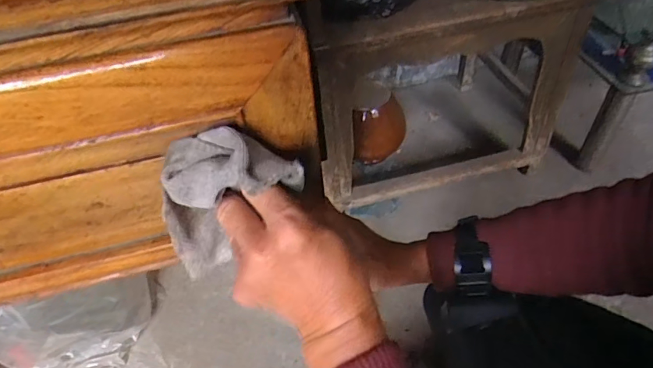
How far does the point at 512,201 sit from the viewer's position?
119.3cm

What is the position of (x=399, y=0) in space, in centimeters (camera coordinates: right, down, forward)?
(13.3, -33.3, 81.1)

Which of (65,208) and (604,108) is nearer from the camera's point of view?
(65,208)

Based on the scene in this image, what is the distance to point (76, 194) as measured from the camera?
33.4 centimetres

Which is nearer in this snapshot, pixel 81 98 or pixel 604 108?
pixel 81 98

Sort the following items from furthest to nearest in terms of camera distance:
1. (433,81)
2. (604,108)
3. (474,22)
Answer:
(433,81) → (604,108) → (474,22)

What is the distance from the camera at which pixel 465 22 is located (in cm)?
81.4

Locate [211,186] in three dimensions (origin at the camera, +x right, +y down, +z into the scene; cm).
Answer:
(-8.0, 0.1, 31.0)

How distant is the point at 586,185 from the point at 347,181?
27.03 inches

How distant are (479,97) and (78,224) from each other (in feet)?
4.098

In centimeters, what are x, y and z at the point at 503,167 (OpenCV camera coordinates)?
(45.1, -4.1, 113.6)

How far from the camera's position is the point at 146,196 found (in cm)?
35.2

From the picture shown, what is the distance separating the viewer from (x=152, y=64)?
26.8 cm

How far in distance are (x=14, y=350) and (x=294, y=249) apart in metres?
0.814

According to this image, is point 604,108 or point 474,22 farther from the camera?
point 604,108

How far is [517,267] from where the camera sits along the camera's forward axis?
432 millimetres

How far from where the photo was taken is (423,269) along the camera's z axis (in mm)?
454

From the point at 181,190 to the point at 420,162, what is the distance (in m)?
1.057

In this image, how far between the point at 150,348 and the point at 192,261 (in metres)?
0.691

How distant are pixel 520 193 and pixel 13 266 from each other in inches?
44.43

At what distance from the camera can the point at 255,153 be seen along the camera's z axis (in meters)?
0.306

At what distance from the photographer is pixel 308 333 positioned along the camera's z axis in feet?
0.990

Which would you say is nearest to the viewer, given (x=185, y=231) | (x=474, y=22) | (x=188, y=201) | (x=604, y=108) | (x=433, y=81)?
(x=188, y=201)
